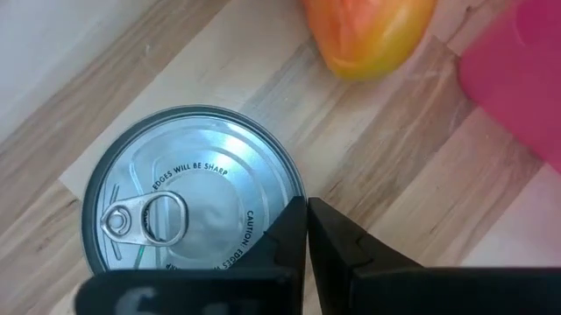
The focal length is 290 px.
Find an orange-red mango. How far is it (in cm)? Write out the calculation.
Position in the image: (368, 33)
Opposite edges: (315, 39), (421, 39)
Size in the image = 421 - 315 = 106 px
Physical size ≈ 3.9 cm
Depth = focal length × physical size / size in the image = 290 × 3.9 / 106 = 10.7 cm
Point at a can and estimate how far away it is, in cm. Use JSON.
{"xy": [189, 206], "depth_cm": 11.5}
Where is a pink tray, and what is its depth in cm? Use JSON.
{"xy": [516, 79], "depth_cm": 11.5}
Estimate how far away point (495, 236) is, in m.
0.133
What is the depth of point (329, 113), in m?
0.135
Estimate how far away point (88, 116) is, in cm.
13.3
